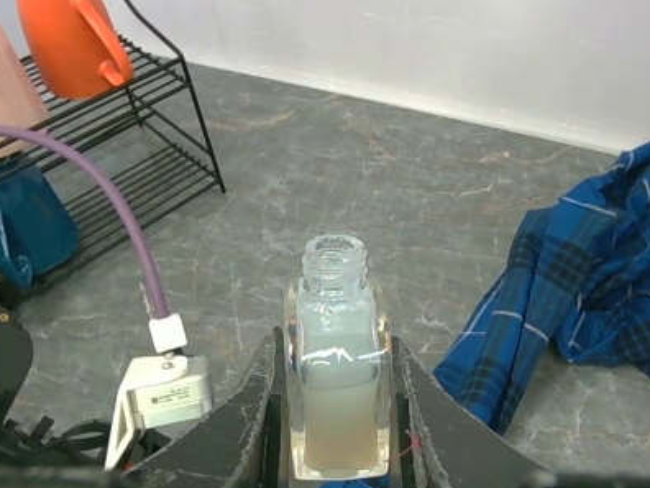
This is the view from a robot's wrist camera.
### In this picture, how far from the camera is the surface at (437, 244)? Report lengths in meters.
roughly 0.639 m

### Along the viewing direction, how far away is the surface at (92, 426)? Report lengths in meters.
roughly 0.343 m

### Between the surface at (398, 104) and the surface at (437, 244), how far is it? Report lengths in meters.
roughly 0.253 m

